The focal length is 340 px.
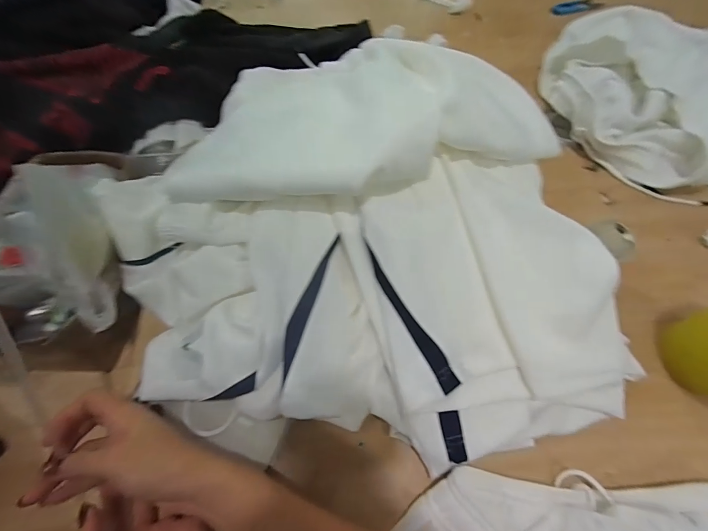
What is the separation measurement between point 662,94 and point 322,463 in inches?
25.70

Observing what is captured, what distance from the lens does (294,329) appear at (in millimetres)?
325

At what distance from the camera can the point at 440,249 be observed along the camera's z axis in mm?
348

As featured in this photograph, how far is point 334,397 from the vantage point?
33.6 cm

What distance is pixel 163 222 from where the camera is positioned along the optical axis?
34.6 cm

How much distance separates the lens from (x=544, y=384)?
32.7 cm

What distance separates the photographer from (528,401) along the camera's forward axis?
1.085 feet

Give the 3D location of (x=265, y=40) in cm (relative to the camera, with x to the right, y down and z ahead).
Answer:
(-13.6, -35.0, 53.0)

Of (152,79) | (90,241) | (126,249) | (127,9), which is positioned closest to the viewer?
(90,241)

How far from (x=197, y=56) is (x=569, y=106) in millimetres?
535

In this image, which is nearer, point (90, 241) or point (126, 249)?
point (90, 241)

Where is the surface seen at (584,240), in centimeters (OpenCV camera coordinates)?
(23.7, -2.6, 34.0)

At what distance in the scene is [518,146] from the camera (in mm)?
379

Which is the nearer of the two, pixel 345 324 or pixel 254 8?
pixel 345 324

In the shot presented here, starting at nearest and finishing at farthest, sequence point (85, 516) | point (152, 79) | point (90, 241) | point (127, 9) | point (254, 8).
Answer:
point (85, 516) < point (90, 241) < point (152, 79) < point (127, 9) < point (254, 8)

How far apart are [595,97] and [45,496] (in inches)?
29.59

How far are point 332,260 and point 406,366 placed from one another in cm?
12.6

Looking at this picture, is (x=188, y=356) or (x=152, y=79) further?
(x=152, y=79)

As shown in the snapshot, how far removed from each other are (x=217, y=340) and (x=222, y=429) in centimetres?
9.1

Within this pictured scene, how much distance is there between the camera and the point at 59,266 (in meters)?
0.331

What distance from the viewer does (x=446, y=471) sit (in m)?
0.318

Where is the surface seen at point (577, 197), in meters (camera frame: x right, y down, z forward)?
(0.325, -0.099, 0.481)

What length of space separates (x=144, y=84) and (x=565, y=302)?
570 millimetres
